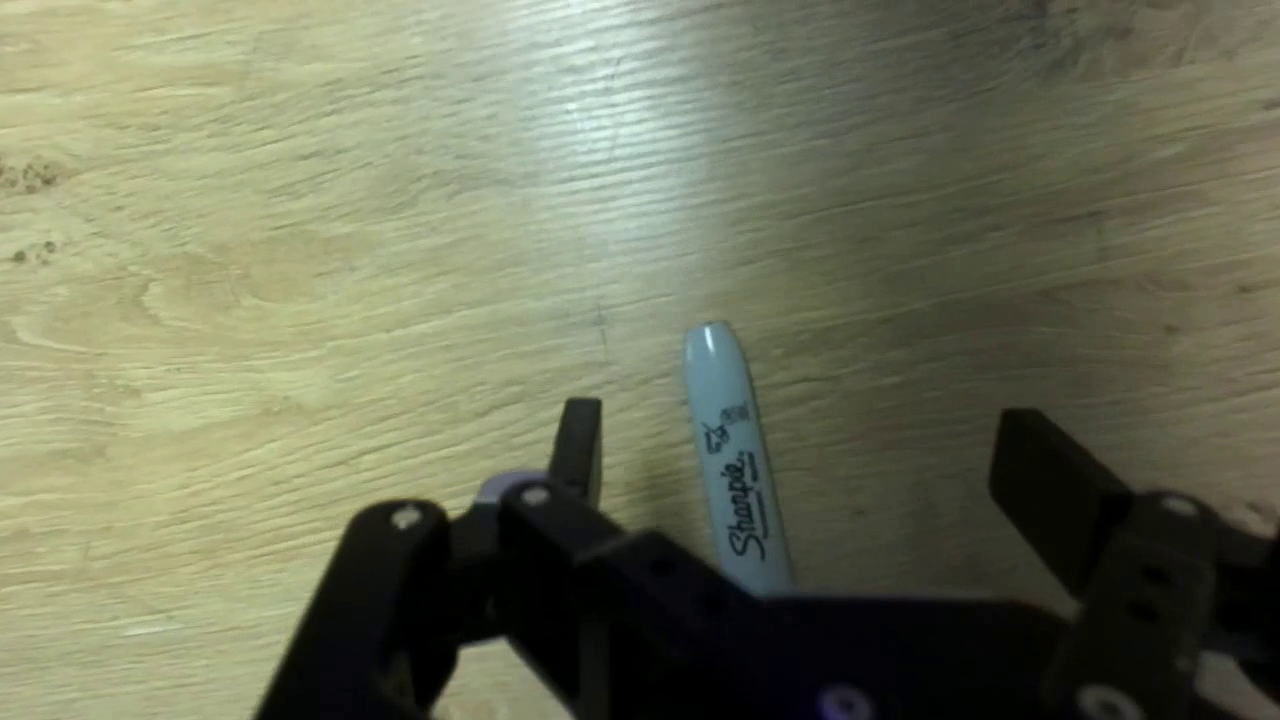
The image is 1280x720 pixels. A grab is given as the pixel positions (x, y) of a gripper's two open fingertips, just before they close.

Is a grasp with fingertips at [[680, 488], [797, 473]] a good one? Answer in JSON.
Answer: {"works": true}

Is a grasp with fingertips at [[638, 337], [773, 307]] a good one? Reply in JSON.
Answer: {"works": false, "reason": "slips"}

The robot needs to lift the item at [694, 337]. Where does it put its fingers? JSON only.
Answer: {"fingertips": [[666, 466], [801, 439]]}

